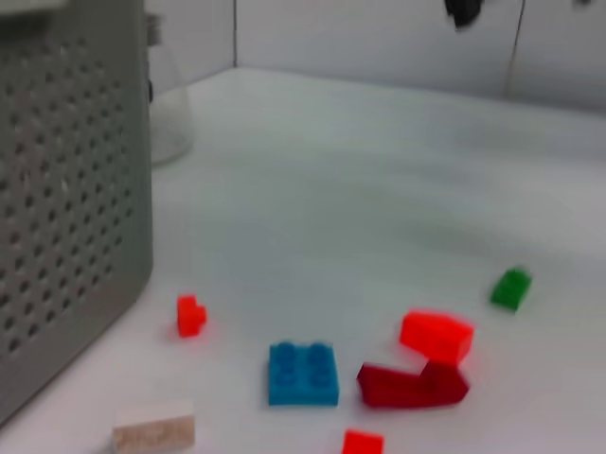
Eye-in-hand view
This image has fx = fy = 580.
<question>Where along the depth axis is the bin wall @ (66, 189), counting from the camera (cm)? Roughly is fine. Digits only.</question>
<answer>24</answer>
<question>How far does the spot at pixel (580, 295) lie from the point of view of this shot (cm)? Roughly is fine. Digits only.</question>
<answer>36</answer>
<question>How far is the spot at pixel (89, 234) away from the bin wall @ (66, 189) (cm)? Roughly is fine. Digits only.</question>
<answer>3</answer>
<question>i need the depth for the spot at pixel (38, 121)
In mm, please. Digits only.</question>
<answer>214</answer>
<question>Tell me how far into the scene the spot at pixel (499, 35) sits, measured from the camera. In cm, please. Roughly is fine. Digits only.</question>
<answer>77</answer>
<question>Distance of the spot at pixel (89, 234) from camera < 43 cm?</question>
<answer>Yes.</answer>
